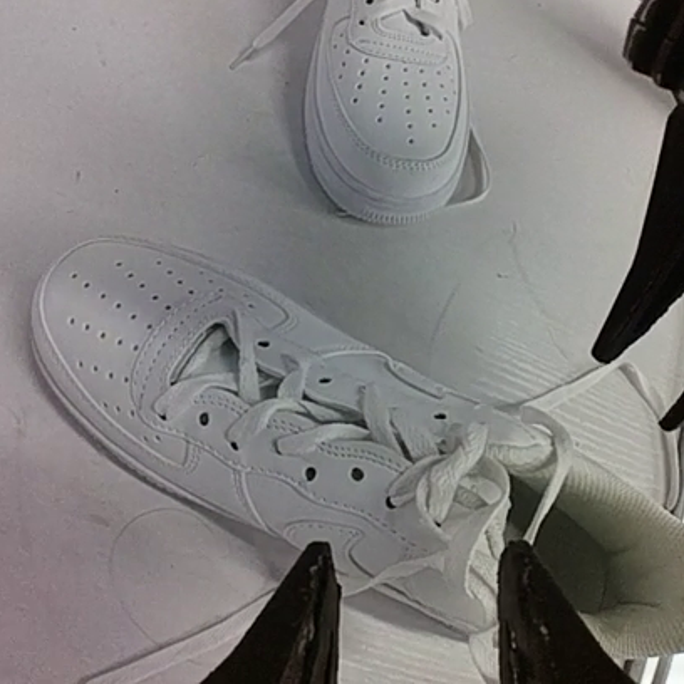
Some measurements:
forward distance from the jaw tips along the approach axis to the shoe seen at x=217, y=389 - 0.073 m
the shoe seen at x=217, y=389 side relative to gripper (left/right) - Left
